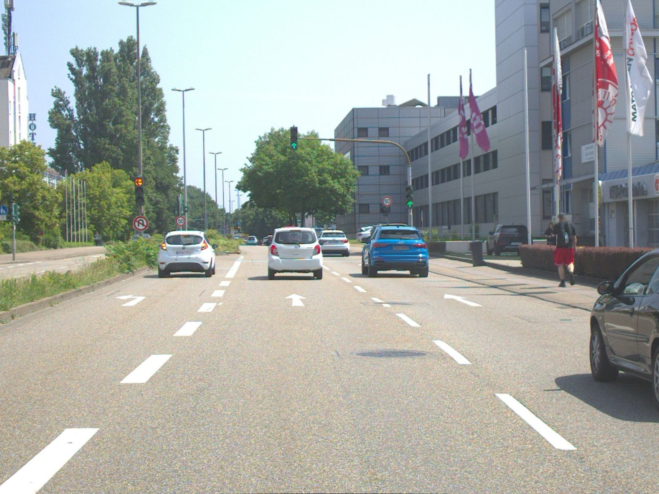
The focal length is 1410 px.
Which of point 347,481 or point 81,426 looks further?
point 81,426

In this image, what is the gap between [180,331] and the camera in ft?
66.5

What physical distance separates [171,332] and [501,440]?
10.6 m

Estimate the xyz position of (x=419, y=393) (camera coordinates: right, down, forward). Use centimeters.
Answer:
(84, 136, 1315)

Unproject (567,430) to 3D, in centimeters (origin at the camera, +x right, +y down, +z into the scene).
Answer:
(183, 140, 1083)

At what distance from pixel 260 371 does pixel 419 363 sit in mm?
2027

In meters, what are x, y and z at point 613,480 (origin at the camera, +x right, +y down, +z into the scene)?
(1.75, 1.43, 8.71)

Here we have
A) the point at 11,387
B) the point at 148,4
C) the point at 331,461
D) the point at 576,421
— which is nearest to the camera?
the point at 331,461

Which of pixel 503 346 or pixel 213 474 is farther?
pixel 503 346

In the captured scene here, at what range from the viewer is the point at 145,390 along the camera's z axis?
13170 millimetres

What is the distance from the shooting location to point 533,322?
22.8 metres

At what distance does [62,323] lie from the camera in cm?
2206

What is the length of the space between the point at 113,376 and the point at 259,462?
546 cm

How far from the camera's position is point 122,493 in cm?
819

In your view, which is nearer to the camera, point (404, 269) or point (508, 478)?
point (508, 478)

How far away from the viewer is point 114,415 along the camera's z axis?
37.5ft

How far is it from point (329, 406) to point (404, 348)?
19.2 ft

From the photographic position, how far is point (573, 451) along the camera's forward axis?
32.2 feet

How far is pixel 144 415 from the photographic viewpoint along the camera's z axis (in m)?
11.3

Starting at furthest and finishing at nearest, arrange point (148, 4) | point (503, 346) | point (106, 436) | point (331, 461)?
point (148, 4) → point (503, 346) → point (106, 436) → point (331, 461)

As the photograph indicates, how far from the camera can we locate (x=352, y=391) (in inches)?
523

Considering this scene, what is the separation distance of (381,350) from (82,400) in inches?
230

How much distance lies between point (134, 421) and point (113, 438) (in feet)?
2.53
